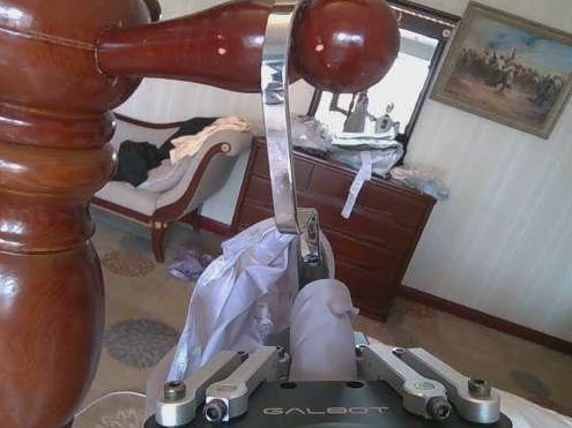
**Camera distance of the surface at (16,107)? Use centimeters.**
Approximately 19 cm.

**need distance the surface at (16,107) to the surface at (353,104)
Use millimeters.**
Approximately 3066 mm.

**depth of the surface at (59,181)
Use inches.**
Approximately 8 in.

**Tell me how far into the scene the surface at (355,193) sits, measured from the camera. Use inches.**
Approximately 109 in.

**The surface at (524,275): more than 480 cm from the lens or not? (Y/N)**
N.

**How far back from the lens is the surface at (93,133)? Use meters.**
Approximately 0.21 m.

